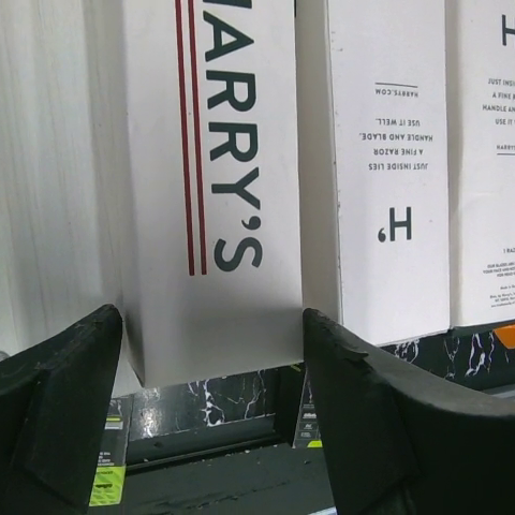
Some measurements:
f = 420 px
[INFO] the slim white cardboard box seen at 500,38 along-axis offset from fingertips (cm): 9.4
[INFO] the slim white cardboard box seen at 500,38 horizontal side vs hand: right
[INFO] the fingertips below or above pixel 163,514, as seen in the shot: above
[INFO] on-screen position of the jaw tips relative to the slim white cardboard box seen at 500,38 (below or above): below
